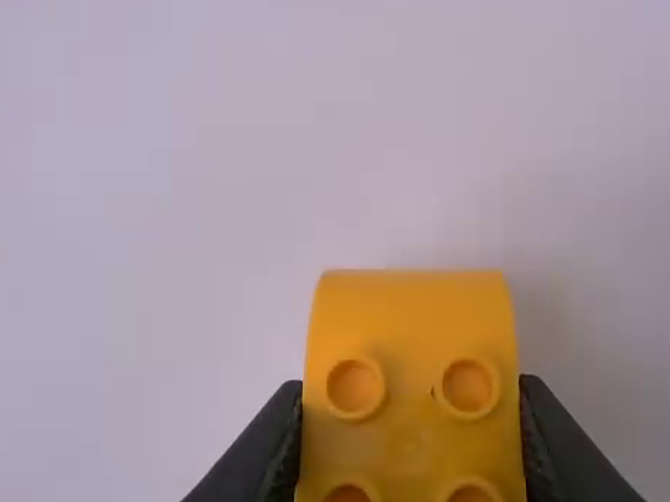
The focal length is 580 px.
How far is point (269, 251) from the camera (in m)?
0.145
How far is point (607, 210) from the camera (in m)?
0.129
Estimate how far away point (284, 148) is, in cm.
15.3
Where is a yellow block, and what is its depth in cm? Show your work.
Location: (410, 452)
Opposite edges: (304, 408), (517, 408)
Apparent size = 517 - 304 = 213 px
Physical size ≈ 3.0 cm
Distance from the camera = focal length * physical size / apparent size = 580 * 3.0 / 213 = 8.2 cm
